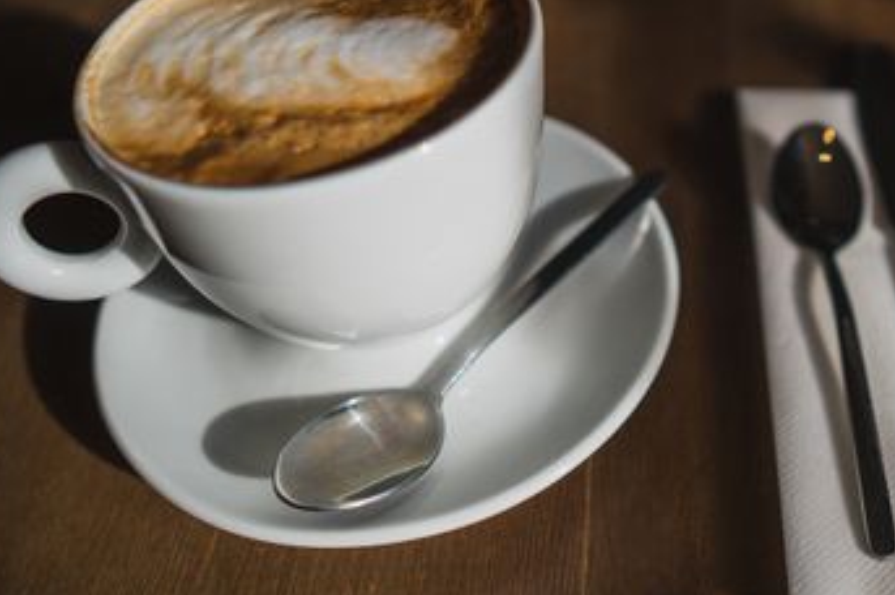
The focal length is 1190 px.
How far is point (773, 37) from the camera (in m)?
0.446
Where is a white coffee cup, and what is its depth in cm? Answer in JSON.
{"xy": [298, 228], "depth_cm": 26.5}
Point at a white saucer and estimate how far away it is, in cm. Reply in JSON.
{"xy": [491, 418], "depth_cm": 30.2}
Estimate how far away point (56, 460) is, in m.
0.307
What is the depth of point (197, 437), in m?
0.293
